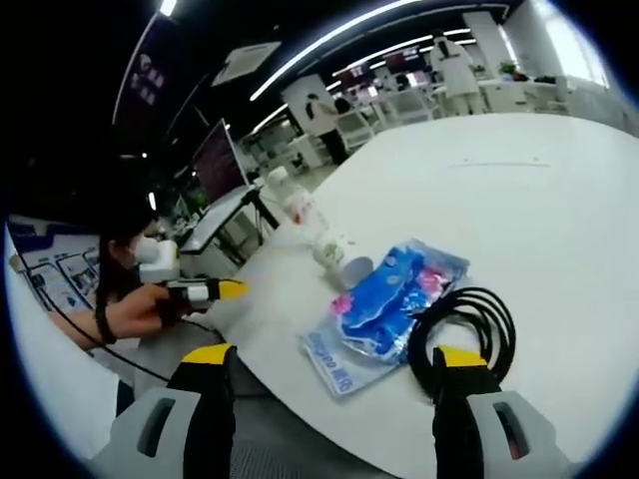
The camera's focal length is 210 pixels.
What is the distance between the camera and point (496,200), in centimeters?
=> roughly 28.0 cm
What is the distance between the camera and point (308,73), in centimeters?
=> roughly 329.4 cm
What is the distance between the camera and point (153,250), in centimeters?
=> roughly 24.3 cm
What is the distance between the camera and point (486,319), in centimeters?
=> roughly 16.1 cm
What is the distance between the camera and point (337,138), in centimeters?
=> roughly 290.6 cm
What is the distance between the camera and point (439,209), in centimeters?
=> roughly 34.3 cm
